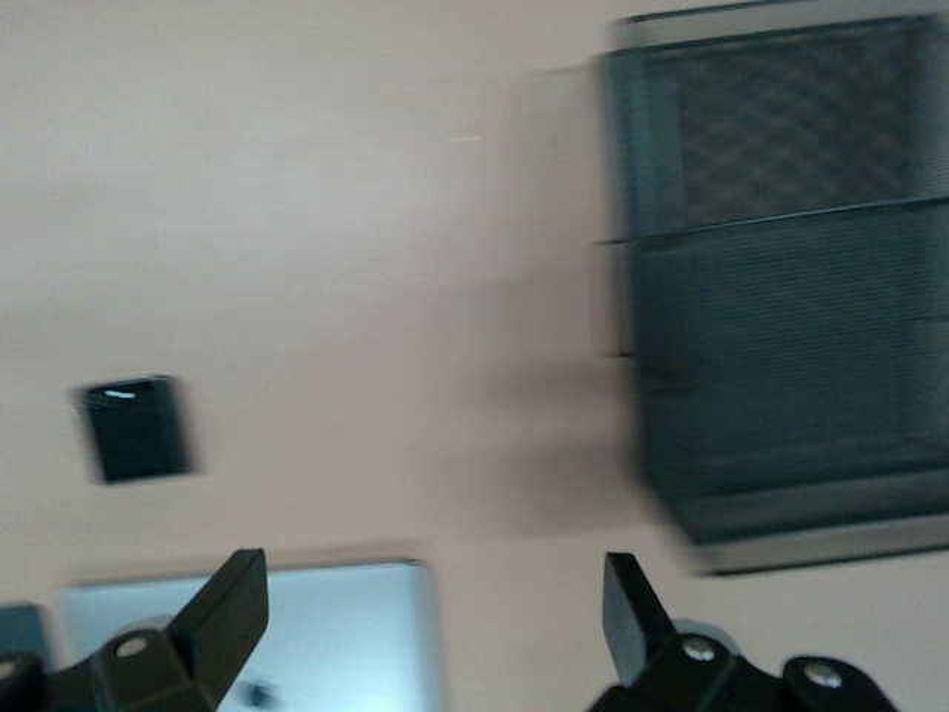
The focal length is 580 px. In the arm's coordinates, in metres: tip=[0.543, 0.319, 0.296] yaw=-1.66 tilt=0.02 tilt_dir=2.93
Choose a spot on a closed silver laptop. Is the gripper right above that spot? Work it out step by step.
Closed silver laptop: at (344, 638)
Spot straight below the gripper: (462, 382)
Offset right in the image ≈ -0.105 m
Offset up in the image ≈ -0.223 m
Image right, in the arm's axes = (cos(yaw), sin(yaw)) = (cos(-1.66), sin(-1.66)) = (-0.089, -0.996)
Image up, in the arm's axes = (-sin(yaw), cos(yaw)) = (0.996, -0.089)
Move = offset right · image right + offset up · image up = -0.105 · (-0.089, -0.996) + (-0.223) · (0.996, -0.089) = (-0.213, 0.124) m
Target = tip + move = (0.543, 0.319) + (-0.213, 0.124) = (0.330, 0.443) m
Length of the move = √((-0.213)² + 0.124²) = 0.246 m
Lined up (within 0.02 m)? 0.246 ≥ 0.02, so no
